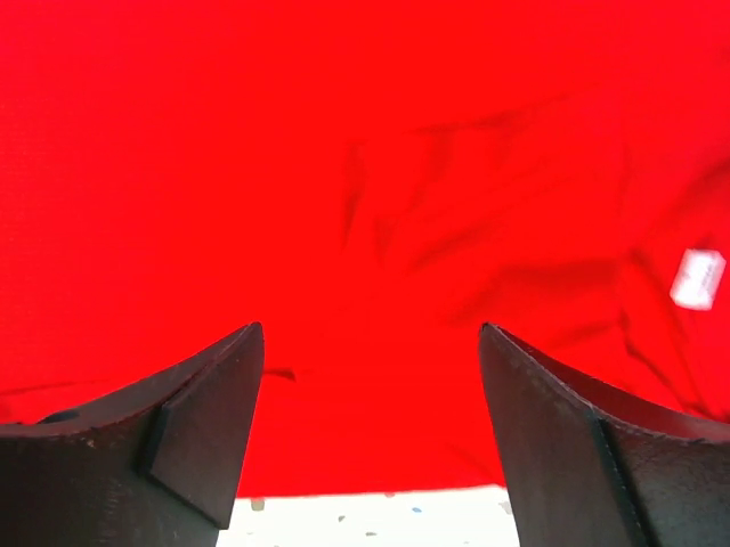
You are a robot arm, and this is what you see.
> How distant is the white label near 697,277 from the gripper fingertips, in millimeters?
184 mm
